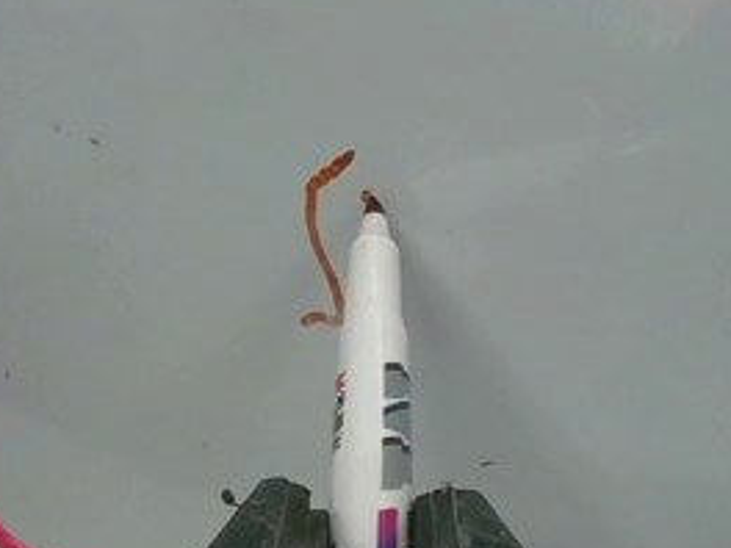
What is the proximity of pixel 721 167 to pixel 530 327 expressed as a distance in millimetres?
42

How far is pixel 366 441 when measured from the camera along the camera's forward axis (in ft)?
0.481

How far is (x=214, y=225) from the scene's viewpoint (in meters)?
0.219

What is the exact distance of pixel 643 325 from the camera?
18.6cm

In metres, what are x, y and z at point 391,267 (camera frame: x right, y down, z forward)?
(0.004, -0.001, 0.186)

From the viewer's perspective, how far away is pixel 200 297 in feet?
0.749

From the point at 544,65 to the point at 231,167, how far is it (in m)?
0.062

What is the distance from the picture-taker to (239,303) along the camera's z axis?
0.224 metres

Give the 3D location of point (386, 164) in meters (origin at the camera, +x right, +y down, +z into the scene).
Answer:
(0.004, -0.017, 0.197)

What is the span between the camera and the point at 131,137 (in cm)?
22.0

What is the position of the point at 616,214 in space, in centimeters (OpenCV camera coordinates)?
(3.8, -0.9, 18.1)

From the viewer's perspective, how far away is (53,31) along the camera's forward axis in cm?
21.8

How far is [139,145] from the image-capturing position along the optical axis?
220 millimetres

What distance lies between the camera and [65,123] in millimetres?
226
